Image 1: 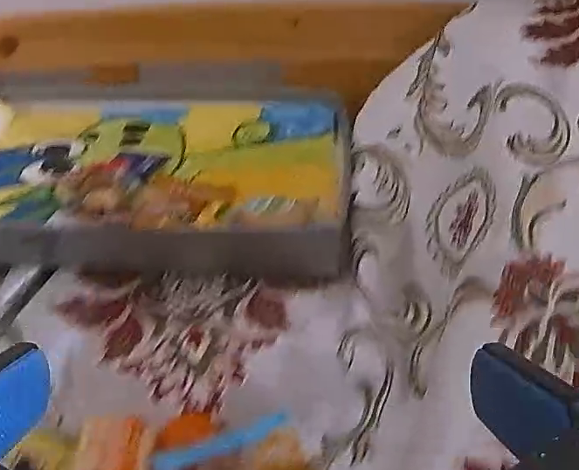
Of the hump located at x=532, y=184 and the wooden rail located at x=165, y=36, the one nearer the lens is the hump.
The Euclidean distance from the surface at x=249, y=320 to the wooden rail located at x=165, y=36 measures 34.0 centimetres.
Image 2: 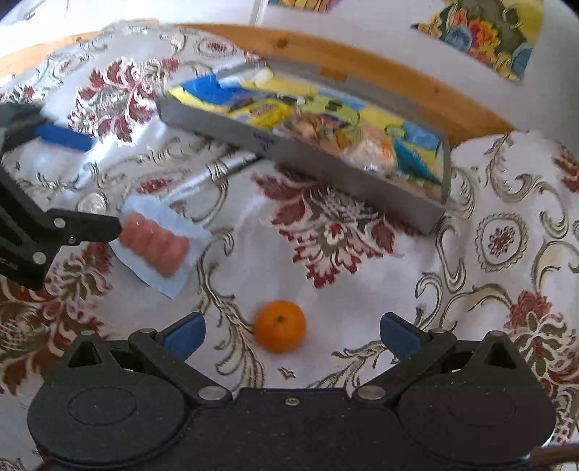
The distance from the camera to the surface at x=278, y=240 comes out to 22.5 centimetres.
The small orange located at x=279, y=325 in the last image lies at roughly 17.6 centimetres from the camera.
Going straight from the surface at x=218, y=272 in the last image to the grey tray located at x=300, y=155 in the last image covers 13.0 centimetres.
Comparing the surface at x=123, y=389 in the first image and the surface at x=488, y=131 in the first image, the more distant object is the surface at x=488, y=131 in the first image.
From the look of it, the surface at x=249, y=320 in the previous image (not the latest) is 36.1 centimetres from the camera.
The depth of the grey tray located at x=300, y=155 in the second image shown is 24.3 centimetres.
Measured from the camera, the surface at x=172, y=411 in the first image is 33.2 centimetres away.
